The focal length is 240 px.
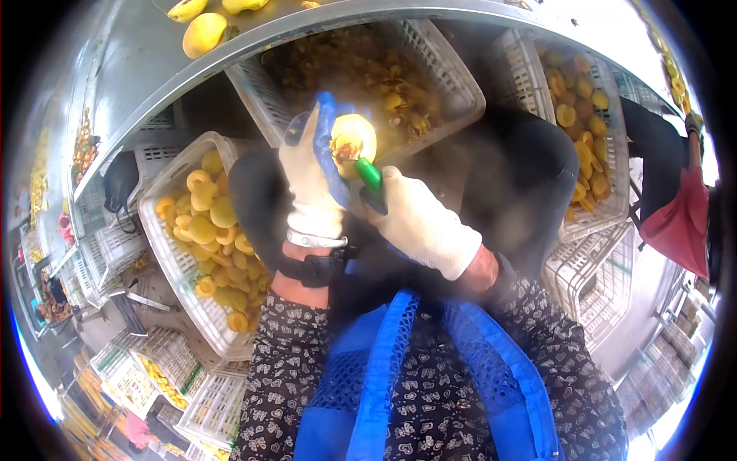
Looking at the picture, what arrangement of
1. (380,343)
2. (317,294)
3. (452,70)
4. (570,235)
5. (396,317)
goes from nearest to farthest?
(380,343), (396,317), (317,294), (452,70), (570,235)

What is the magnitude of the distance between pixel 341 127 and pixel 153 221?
23.57 inches

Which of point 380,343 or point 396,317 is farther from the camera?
point 396,317

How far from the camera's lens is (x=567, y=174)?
18.7 centimetres

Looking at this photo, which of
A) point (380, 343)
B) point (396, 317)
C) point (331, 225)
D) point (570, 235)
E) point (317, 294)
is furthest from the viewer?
point (570, 235)

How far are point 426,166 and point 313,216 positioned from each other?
48.9cm

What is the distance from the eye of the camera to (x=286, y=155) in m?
0.21

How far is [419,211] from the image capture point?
0.694 feet

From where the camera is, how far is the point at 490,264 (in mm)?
210

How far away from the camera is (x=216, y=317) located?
1.924ft

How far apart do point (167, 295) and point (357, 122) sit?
1148 mm

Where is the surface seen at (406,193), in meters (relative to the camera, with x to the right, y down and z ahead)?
(0.038, -0.042, 0.215)

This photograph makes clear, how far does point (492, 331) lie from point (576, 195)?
539 mm

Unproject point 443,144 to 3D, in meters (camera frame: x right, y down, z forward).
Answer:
(0.211, -0.258, 0.583)

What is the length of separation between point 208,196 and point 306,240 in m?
0.31

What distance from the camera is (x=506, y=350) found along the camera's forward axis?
14.3 centimetres

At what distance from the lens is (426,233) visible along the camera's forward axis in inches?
8.26

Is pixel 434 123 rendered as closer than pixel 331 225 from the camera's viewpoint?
No

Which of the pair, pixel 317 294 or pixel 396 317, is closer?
pixel 396 317

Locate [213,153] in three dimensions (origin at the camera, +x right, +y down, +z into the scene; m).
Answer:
(-0.313, -0.175, 0.386)

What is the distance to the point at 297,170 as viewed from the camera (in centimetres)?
20.9

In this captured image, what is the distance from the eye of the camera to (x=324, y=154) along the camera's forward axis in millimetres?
199

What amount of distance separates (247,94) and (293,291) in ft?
1.17
